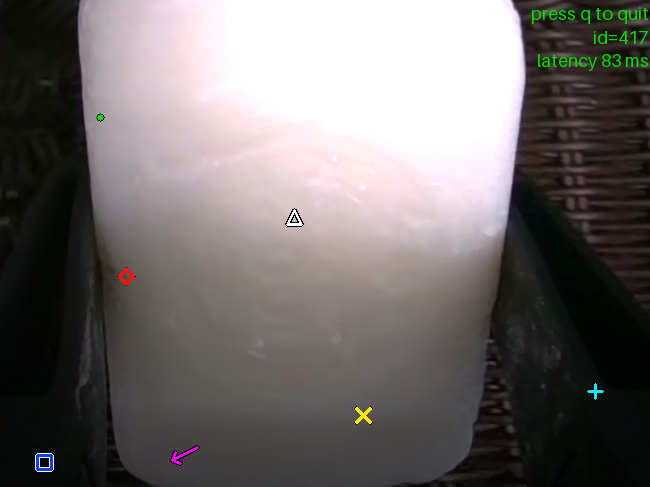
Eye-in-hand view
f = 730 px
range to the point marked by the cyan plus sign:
8.8 cm
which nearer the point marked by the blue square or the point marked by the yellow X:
the point marked by the blue square
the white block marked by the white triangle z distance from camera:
10.4 cm
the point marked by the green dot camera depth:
9.8 cm
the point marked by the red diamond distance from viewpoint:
10.7 cm
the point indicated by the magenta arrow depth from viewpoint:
11.8 cm
